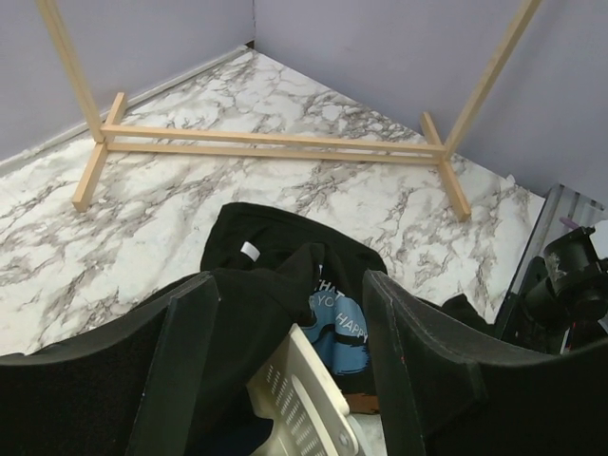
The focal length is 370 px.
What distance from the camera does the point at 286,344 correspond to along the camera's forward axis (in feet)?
0.917

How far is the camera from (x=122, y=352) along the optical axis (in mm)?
74

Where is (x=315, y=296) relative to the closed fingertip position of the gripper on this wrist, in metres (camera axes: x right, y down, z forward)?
(0.016, 0.050, 0.251)

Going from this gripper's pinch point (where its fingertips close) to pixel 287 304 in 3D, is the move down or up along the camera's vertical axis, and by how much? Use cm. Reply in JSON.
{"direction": "down", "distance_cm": 3.1}

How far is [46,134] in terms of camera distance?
2.025 feet

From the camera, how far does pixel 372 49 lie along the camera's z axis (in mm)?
751

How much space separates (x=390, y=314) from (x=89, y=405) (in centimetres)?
7.4

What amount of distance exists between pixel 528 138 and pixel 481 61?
6.51 inches

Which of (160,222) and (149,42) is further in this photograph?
(149,42)

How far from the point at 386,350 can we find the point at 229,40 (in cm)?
90.4

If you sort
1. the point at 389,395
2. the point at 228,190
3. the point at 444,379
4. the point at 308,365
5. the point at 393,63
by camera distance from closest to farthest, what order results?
the point at 444,379
the point at 389,395
the point at 308,365
the point at 228,190
the point at 393,63

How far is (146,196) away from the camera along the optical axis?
0.570 meters

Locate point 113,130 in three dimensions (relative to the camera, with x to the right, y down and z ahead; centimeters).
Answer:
(-30.6, -16.1, 58.2)

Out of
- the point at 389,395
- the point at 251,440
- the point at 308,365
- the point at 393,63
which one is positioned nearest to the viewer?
the point at 389,395

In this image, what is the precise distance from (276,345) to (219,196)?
0.382 meters

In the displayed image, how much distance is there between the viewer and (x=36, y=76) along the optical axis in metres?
0.561

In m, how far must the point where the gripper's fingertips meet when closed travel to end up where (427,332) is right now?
0.074

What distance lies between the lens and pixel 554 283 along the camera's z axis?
446 millimetres

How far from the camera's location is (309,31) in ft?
2.668

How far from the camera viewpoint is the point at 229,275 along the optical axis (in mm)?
268

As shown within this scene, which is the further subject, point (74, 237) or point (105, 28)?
point (105, 28)

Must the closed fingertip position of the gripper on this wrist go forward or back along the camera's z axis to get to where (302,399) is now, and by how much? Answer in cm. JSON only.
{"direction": "forward", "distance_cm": 14.5}

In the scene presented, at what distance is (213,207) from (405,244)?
0.301m

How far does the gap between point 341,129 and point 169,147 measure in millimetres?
323

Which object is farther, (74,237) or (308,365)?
(74,237)

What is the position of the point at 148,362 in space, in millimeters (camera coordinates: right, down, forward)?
(-37, 30, 85)

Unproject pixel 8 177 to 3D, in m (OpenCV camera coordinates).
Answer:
(-0.456, -0.085, 0.560)
